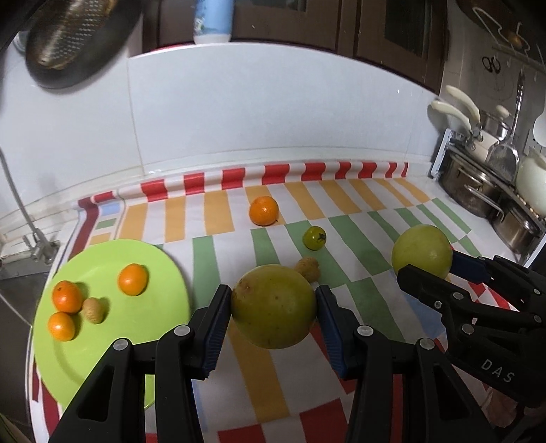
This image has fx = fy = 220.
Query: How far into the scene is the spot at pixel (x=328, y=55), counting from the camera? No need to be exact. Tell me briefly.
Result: The spot at pixel (x=328, y=55) lies at roughly 28 centimetres from the camera.
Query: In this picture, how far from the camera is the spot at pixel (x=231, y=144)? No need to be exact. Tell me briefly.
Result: The camera is separated from the spot at pixel (x=231, y=144) by 34 centimetres.
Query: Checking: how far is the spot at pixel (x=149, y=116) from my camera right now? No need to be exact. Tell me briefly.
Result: In this image, the depth of the spot at pixel (x=149, y=116) is roughly 26 centimetres.
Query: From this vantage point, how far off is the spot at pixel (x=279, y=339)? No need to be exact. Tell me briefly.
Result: Seen from the camera, the spot at pixel (x=279, y=339) lies at a depth of 9 centimetres.
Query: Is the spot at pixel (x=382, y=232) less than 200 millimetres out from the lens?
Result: No.
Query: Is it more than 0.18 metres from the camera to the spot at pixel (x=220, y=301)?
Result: No.
